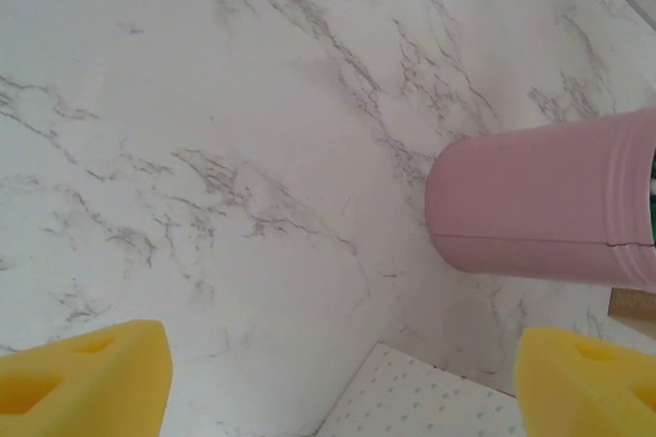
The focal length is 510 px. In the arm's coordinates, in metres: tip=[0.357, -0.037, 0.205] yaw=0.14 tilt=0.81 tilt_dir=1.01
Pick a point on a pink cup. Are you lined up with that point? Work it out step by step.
Pink cup: at (545, 202)
Going straight down, the gripper lands at: (131, 275)
Offset right in the image ≈ 0.201 m
Offset up in the image ≈ 0.042 m
Image right, in the arm's axes = (cos(yaw), sin(yaw)) = (cos(0.14), sin(0.14)) = (0.990, 0.140)
Image up, in the arm's axes = (-sin(yaw), cos(yaw)) = (-0.140, 0.990)
Move = offset right · image right + offset up · image up = 0.201 · (0.990, 0.140) + 0.042 · (-0.140, 0.990) = (0.193, 0.070) m
Goal = tip + move = (0.357, -0.037) + (0.193, 0.070) = (0.550, 0.033) m
Distance to move = √(0.193² + 0.070²) = 0.205 m
Lined up (within 0.02 m)? 0.205 ≥ 0.02, so no
